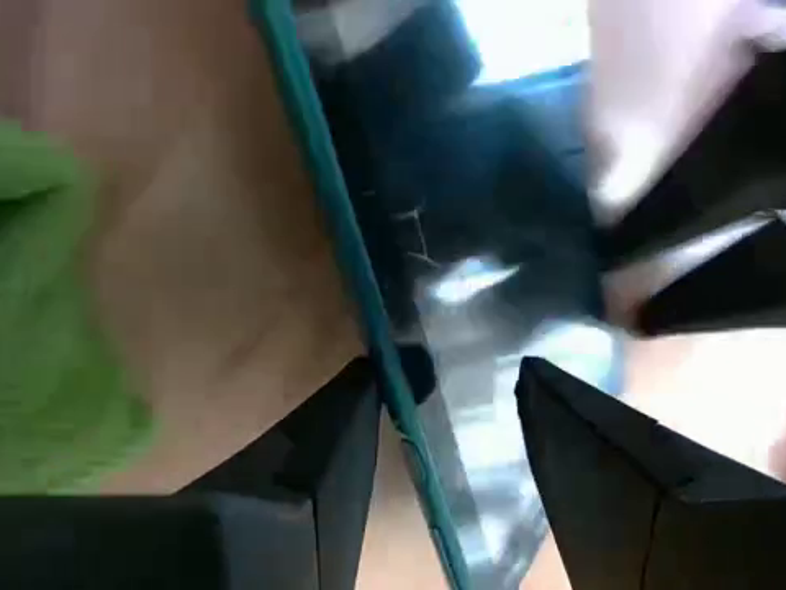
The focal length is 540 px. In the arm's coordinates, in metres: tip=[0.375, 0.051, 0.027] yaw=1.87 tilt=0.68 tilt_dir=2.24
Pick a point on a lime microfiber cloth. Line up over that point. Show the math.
Lime microfiber cloth: pixel (18, 417)
Spot straight below the gripper: (402, 360)
Offset right in the picture ≈ -0.074 m
Offset up in the picture ≈ 0.000 m
Picture right, in the arm's axes = (cos(yaw), sin(yaw)) = (cos(1.87), sin(1.87)) = (-0.295, 0.956)
Picture up, in the arm's axes = (-sin(yaw), cos(yaw)) = (-0.956, -0.295)
Move = offset right * picture right + offset up * picture up = -0.074 * (-0.295, 0.956) + 0.000 * (-0.956, -0.295) = (0.022, -0.071) m
Target = tip + move = (0.375, 0.051) + (0.022, -0.071) = (0.397, -0.020) m
Distance to move = sqrt(0.022^2 + (-0.071)^2) = 0.074 m
Lined up to begin with (within 0.02 m)? 0.074 >= 0.02, so no
